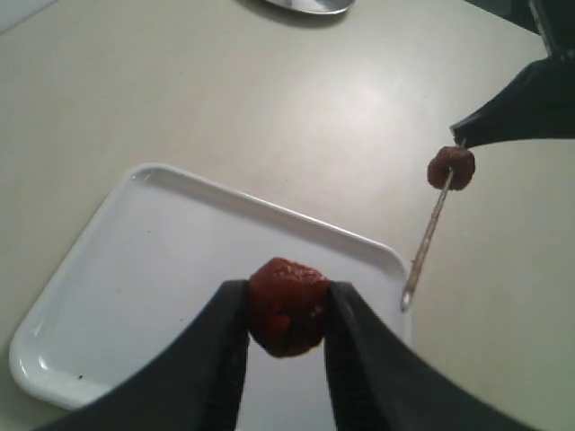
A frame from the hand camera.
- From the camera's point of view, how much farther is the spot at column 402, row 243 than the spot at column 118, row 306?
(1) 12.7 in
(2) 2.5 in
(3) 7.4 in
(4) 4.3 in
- 4
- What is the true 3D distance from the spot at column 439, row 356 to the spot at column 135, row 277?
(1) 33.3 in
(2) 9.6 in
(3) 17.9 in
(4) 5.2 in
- 2
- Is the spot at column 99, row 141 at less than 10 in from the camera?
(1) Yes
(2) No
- 2
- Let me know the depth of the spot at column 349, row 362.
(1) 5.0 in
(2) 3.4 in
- 2
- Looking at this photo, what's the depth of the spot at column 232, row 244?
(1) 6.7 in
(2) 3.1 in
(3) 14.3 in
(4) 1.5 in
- 3
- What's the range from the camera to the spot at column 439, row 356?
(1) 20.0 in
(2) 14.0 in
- 2
